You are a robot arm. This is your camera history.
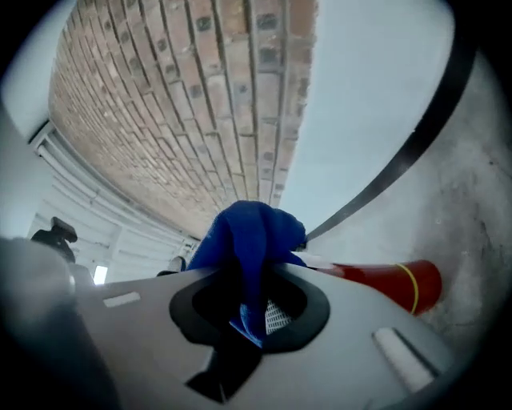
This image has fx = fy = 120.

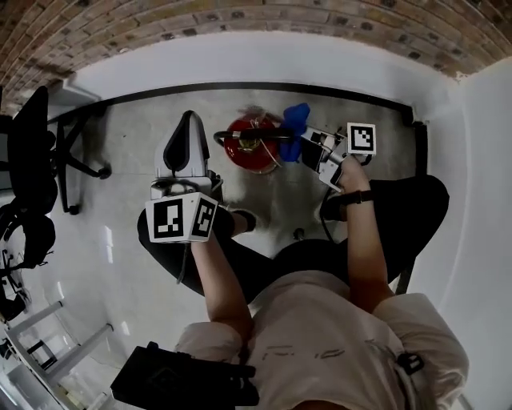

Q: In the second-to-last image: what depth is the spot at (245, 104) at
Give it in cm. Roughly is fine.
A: 24 centimeters
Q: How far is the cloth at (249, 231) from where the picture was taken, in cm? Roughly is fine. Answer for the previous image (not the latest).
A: 9 centimeters
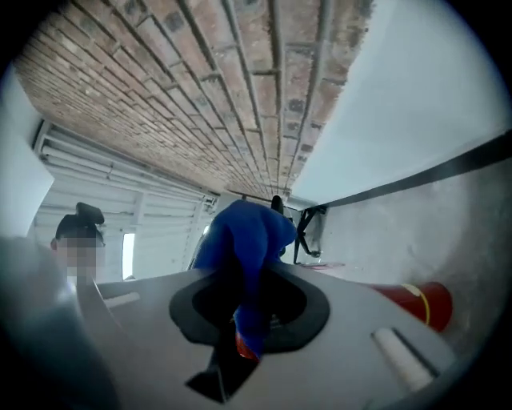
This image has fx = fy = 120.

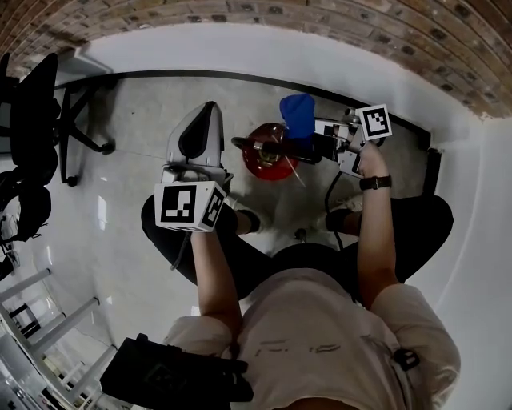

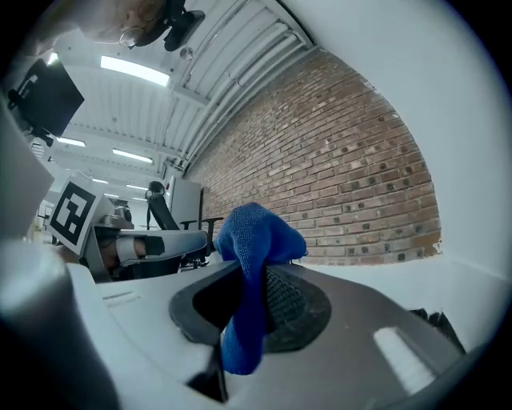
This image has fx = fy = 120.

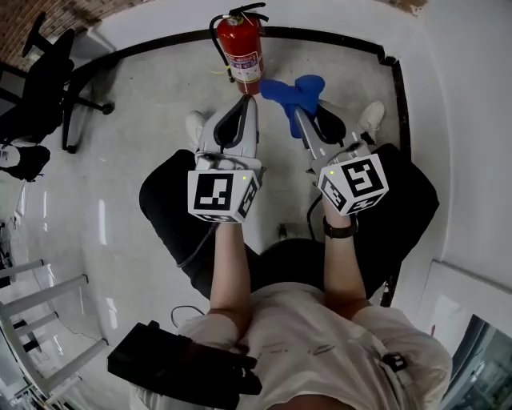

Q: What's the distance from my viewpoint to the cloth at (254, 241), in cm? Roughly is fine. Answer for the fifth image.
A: 10 centimeters
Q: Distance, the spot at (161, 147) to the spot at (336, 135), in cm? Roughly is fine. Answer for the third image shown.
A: 94 centimeters
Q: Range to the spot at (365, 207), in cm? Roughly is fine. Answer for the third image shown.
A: 44 centimeters
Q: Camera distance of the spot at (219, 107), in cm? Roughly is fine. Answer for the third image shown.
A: 26 centimeters
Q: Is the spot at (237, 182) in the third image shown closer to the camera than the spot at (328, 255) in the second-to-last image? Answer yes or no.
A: no
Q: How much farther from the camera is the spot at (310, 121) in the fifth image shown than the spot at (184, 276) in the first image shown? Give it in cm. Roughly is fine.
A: 71 centimeters
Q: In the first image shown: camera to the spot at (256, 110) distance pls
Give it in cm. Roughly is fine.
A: 25 centimeters
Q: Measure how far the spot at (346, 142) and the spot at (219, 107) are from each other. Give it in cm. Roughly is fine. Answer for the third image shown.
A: 33 centimeters
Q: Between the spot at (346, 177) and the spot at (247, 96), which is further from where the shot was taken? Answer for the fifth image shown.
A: the spot at (247, 96)
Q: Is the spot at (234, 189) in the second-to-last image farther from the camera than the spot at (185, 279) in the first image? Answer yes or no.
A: yes
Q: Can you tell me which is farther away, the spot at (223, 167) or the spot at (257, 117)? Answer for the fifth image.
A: the spot at (223, 167)
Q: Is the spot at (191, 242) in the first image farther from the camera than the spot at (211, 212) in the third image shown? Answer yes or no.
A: no
